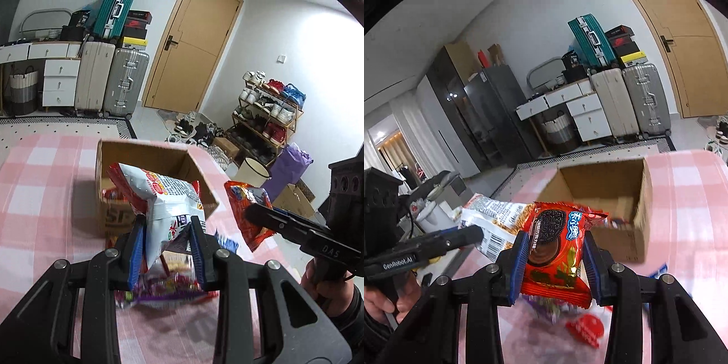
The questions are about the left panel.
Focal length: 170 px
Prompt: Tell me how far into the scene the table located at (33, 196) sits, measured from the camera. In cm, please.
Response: Its depth is about 29.8 centimeters.

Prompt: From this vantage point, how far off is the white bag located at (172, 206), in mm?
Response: Estimated at 116 millimeters.

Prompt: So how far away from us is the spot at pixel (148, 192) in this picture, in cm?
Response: That's 11.4 centimeters.

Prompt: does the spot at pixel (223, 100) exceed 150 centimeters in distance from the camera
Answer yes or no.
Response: Yes

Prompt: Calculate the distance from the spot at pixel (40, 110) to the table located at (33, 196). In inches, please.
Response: ~81.6 inches

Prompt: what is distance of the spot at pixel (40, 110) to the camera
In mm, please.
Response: Estimated at 1483 millimeters.

